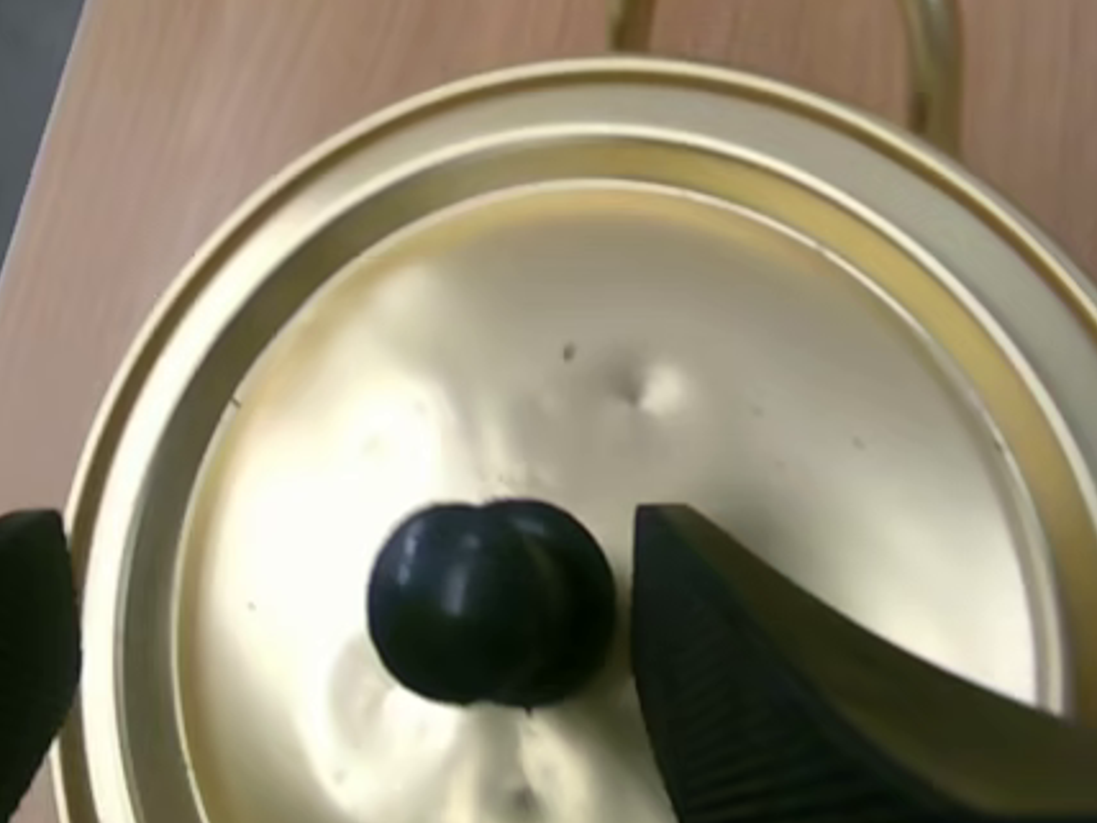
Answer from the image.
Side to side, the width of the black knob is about 2 cm.
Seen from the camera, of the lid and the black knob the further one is the lid.
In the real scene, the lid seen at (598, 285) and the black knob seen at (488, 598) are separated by 5 cm, point to point.
